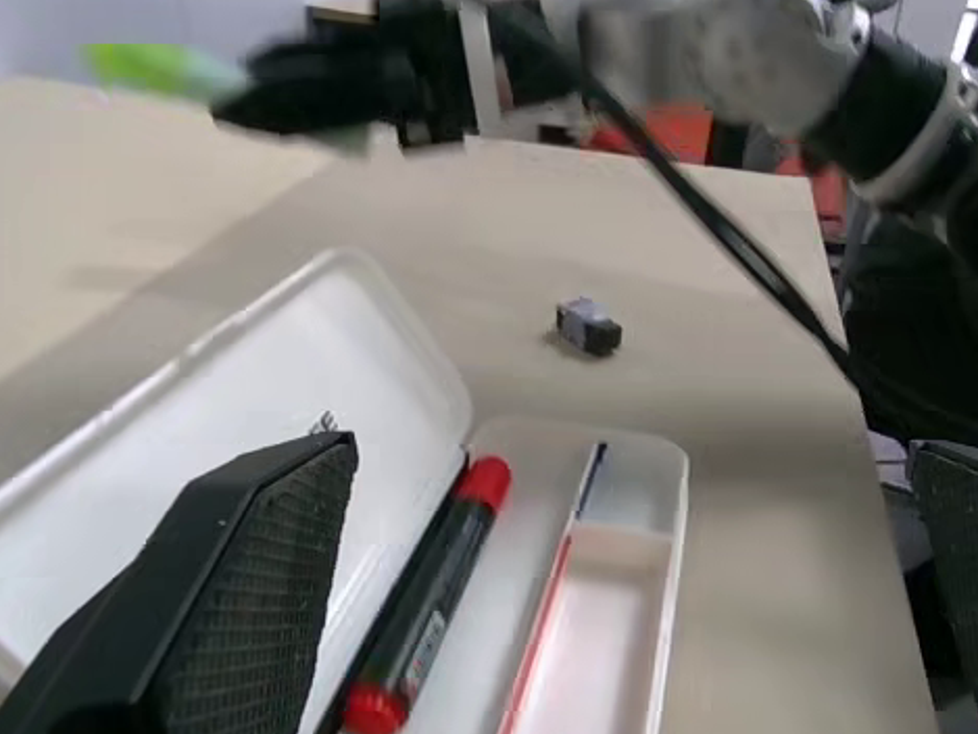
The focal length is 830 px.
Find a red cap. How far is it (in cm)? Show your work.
Position in the image: (374, 714)
Endpoints: (348, 703), (401, 726)
Span in pixels = √((401 − 348)² + (726 − 703)²) = 58 px
True span ≈ 1.6 cm
Distance = focal length × true span / span in pixels = 830 × 1.6 / 58 = 22.9 cm
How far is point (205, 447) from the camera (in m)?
0.231
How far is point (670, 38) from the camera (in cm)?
32.3
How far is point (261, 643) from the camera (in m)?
0.073
